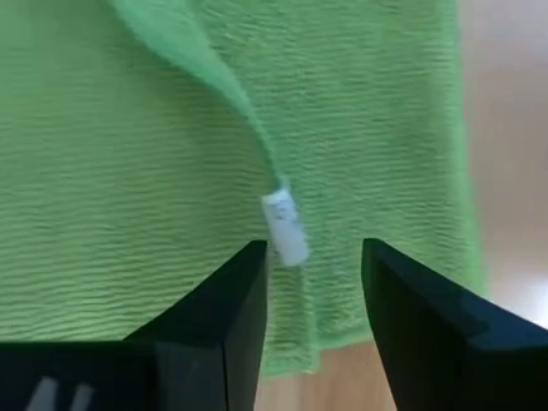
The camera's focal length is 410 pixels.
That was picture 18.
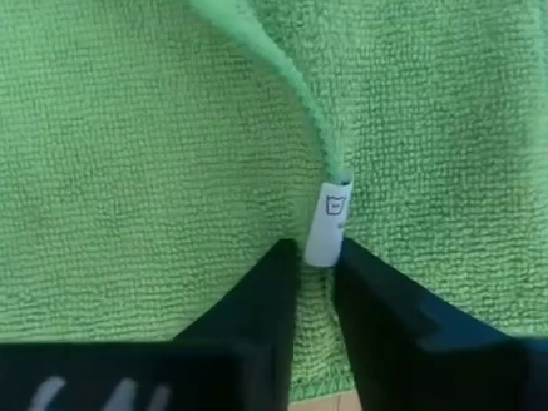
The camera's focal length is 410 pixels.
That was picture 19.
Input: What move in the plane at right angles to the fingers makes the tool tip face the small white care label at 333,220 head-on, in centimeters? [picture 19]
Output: right 0.3 cm / up 1.6 cm
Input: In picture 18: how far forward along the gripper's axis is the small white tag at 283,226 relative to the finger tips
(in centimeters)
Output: about 0.6 cm
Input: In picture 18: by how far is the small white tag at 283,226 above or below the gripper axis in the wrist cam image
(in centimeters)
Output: up 0.6 cm
